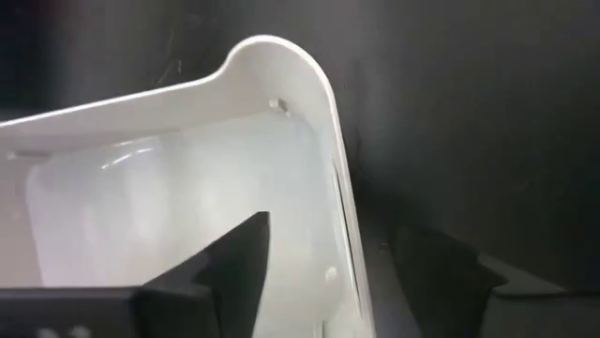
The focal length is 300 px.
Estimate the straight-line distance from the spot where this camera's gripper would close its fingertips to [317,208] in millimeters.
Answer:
24

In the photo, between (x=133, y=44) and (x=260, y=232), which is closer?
(x=260, y=232)

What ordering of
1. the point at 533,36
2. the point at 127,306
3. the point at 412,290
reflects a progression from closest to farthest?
the point at 127,306
the point at 412,290
the point at 533,36

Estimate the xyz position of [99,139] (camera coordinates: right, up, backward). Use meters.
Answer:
(-0.087, 0.014, -0.130)

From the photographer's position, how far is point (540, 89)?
128 mm

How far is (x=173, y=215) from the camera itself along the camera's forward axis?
138 millimetres

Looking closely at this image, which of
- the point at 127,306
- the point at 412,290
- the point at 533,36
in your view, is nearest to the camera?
the point at 127,306

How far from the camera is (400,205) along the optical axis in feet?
0.459

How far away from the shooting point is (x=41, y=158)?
0.139 meters

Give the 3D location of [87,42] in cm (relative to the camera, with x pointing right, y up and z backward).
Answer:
(-10.3, 6.2, -14.4)

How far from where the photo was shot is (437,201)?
0.138m

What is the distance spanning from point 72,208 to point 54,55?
0.246ft

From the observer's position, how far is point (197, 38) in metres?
0.139

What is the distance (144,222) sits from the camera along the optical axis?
0.140m

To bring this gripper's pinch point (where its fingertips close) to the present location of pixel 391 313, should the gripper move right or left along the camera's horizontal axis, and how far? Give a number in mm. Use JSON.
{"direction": "right", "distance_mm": 33}

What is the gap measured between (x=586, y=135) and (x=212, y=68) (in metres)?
0.166

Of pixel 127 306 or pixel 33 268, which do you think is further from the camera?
pixel 33 268

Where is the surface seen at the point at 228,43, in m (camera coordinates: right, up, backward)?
(-0.034, 0.058, -0.138)

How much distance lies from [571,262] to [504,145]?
2.44 inches

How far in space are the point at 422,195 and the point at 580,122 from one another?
0.072m

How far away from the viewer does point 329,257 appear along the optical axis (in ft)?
0.447

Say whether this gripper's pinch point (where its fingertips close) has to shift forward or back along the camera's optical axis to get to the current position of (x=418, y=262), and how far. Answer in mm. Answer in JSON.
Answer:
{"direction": "back", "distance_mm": 26}

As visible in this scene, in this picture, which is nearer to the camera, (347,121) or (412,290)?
(412,290)

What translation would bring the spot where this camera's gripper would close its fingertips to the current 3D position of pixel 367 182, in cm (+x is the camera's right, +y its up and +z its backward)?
(2.0, 1.4, -3.1)

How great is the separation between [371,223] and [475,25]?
0.096 meters

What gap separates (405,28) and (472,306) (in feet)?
0.368

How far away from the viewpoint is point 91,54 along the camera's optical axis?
14.4 cm
